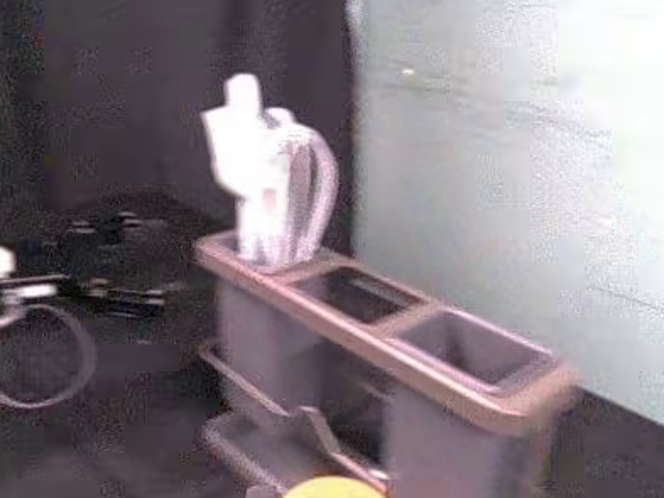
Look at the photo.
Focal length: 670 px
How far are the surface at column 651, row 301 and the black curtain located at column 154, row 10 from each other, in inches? ~29.1 in
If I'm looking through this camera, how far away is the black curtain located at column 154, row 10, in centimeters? ~89.1 cm
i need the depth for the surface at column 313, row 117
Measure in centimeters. ~104.1 cm
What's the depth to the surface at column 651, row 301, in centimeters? ~83.0 cm
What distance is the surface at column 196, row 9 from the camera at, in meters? ~0.920 m
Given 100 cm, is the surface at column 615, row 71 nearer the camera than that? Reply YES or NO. YES
